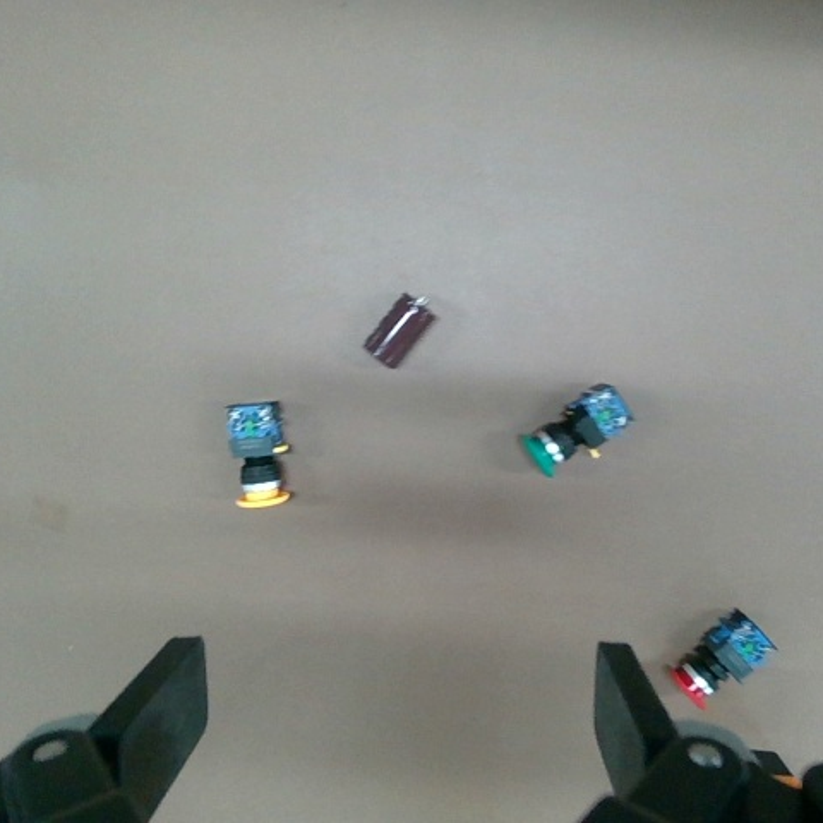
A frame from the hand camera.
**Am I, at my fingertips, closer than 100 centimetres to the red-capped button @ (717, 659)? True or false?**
true

